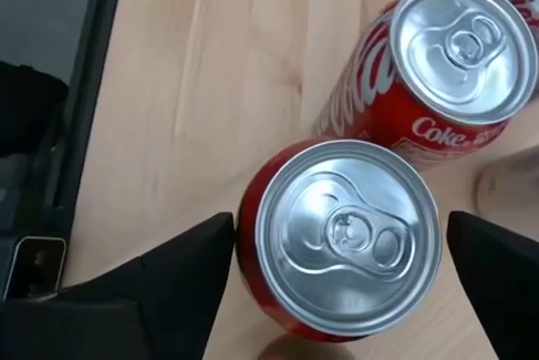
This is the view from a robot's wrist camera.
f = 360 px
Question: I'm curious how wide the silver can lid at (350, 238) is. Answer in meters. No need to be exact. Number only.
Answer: 0.05

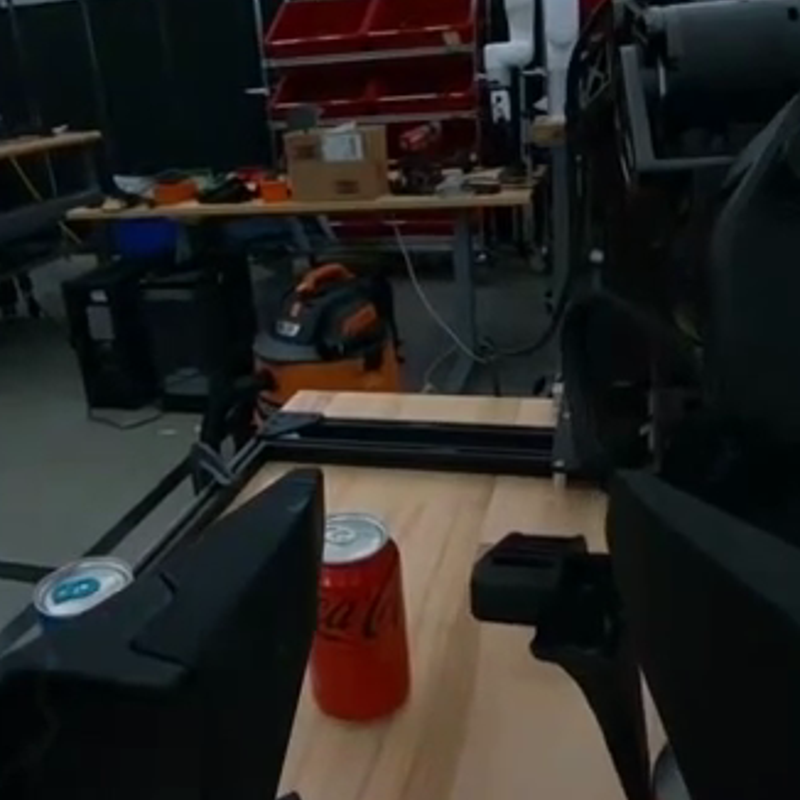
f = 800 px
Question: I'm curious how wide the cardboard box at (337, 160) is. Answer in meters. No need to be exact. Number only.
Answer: 0.24

